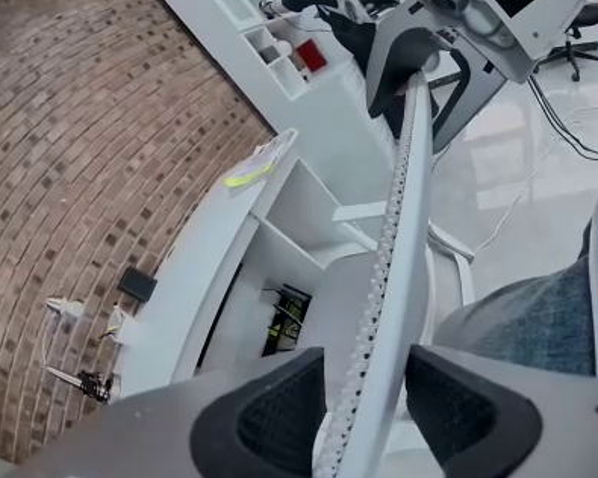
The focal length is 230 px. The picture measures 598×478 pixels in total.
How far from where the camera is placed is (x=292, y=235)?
4.358ft

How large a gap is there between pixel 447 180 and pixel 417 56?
1.197m

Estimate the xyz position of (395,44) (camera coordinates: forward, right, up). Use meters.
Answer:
(0.136, 0.069, 0.158)

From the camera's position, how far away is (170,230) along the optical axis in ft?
3.368

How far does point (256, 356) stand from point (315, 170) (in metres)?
1.282

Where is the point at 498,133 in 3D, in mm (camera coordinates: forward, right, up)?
(973, 1203, 667)

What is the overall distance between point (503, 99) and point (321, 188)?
162.5 cm

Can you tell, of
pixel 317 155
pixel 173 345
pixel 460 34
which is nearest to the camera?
pixel 460 34

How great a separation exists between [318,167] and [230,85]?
81.3 centimetres

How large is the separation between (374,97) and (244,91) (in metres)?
1.439

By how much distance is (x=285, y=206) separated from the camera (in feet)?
3.659

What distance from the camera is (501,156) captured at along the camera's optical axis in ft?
2.915

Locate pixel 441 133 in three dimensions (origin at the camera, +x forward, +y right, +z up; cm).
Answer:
(14.8, 11.1, 8.6)

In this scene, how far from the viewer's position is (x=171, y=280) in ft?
2.413

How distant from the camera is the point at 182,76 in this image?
1.079 m

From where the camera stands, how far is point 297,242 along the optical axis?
139.3 centimetres

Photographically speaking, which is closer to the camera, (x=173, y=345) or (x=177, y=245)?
(x=173, y=345)

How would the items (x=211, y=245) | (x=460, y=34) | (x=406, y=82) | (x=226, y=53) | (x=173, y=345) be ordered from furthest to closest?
(x=226, y=53)
(x=211, y=245)
(x=173, y=345)
(x=406, y=82)
(x=460, y=34)

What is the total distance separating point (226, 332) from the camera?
1016mm

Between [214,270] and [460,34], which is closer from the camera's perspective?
[460,34]

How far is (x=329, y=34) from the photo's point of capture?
1556 mm

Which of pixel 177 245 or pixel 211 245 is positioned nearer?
pixel 211 245

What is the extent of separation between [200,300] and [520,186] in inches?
52.72
